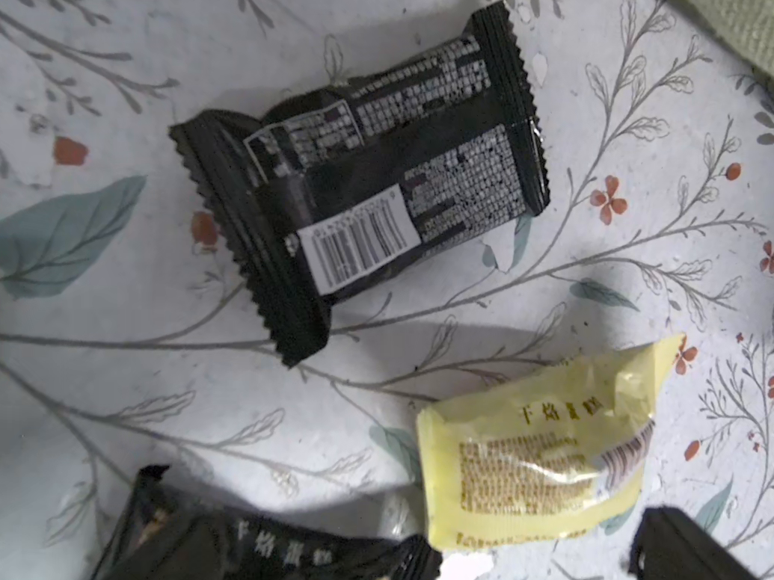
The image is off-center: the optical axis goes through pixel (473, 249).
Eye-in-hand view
In centimeters, what is the displacement from the camera's optical center to the yellow crinkly packet? Use the axes x right, y down, z forward.

[2.5, 4.6, 12.3]

